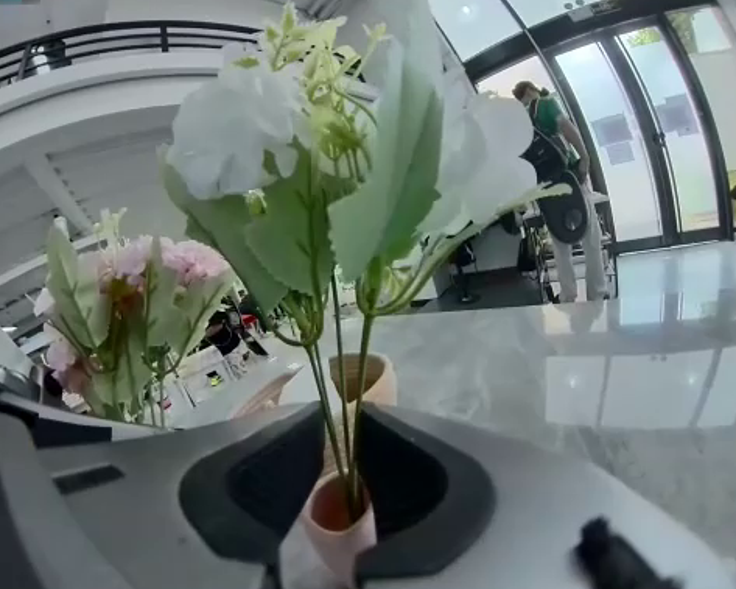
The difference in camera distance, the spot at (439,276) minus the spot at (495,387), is 9 ft.
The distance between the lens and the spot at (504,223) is 8 ft.
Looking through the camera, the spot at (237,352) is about 7 ft away.
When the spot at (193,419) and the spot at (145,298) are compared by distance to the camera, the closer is the spot at (145,298).
